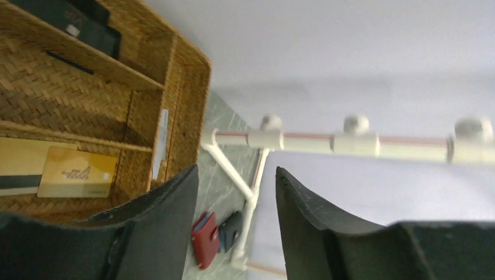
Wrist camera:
Q1. If the card at pixel (77, 171) were pushed to the left in the image, would it end up nearer the photo's centre?
A1. No

Q2. If the lens is focused on the red wallet at pixel (205, 237), should I tell the photographer to turn the focus nearer or farther to sharpen the card at pixel (77, 171)?
A2. Nearer

Q3. Which direction, left or right, do you sweep the card at pixel (77, 171) to get it closer to the gripper, as the camera sees it?
A3. Right

Q4. Suppose the picture is rotated 180 degrees. Which side of the gripper would the red wallet at pixel (205, 237) then be on, left or right?
A4. Right

Q5. A horizontal line sweeps down the photo from the top edge. Which of the card at pixel (77, 171) or the red wallet at pixel (205, 237) does it touch first?
A5. The card

